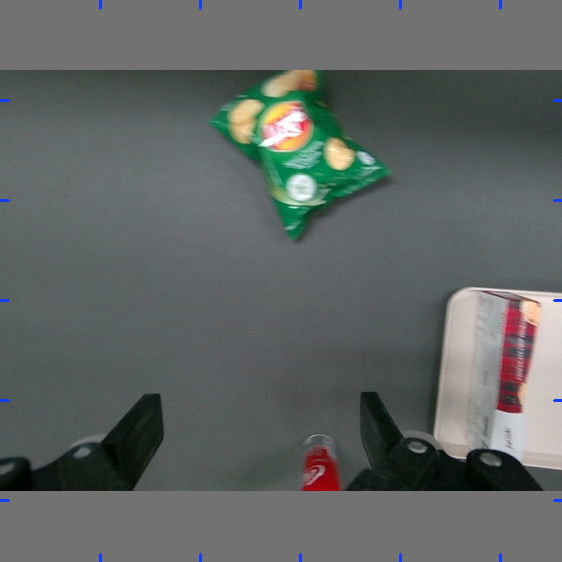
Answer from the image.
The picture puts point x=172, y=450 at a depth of 57 cm.
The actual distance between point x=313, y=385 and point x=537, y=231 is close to 41 cm.
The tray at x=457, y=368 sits 52 cm from the camera.
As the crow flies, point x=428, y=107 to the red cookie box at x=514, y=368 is 38 cm.
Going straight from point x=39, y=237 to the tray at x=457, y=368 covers 70 cm.
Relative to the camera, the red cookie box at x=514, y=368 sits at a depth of 42 cm.
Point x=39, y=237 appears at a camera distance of 56 cm.
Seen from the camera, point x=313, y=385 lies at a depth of 54 cm.
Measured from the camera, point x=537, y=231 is 50 cm away.
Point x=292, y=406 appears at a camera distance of 55 cm.
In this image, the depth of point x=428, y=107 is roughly 49 cm.
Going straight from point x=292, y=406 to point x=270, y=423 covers 5 cm.
